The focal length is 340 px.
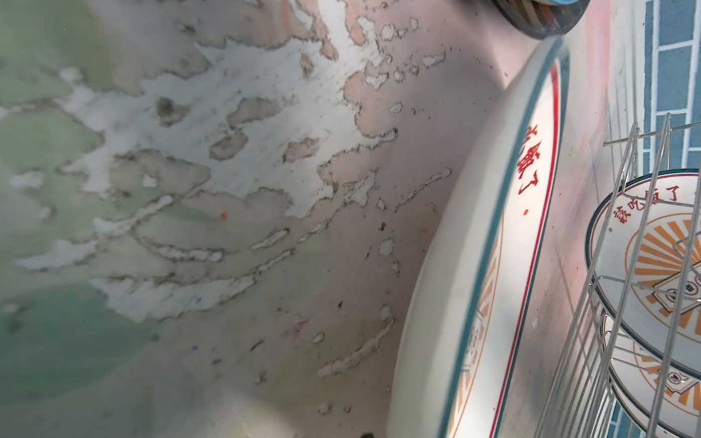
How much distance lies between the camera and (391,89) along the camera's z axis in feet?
0.43

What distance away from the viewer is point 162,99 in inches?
3.34

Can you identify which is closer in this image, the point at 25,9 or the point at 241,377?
the point at 25,9

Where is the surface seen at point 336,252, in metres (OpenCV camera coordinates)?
(-0.004, 0.012, 0.120)

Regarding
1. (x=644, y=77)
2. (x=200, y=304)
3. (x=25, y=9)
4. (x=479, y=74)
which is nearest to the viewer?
(x=25, y=9)

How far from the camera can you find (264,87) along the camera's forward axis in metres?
0.10

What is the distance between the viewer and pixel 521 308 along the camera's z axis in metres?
0.19

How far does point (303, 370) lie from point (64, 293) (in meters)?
0.07

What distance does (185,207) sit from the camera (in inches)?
3.50

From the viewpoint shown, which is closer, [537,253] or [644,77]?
[537,253]

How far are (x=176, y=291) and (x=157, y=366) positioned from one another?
1.8 centimetres

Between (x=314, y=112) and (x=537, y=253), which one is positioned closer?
(x=314, y=112)

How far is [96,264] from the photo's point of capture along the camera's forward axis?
3.09 inches

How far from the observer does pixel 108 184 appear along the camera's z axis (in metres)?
0.08

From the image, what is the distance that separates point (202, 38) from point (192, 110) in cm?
1.6

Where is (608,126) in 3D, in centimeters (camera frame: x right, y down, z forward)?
(27.3, -9.1, 34.0)

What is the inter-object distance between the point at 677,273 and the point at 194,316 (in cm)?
33.8

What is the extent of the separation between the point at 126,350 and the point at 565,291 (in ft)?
1.10

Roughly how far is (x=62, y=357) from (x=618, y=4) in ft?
1.50

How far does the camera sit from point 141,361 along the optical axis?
0.276 ft

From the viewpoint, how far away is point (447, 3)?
0.15m

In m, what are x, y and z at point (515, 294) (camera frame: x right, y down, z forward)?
(0.095, 0.041, 0.182)

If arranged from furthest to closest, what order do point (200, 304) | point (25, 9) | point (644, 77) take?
point (644, 77)
point (200, 304)
point (25, 9)
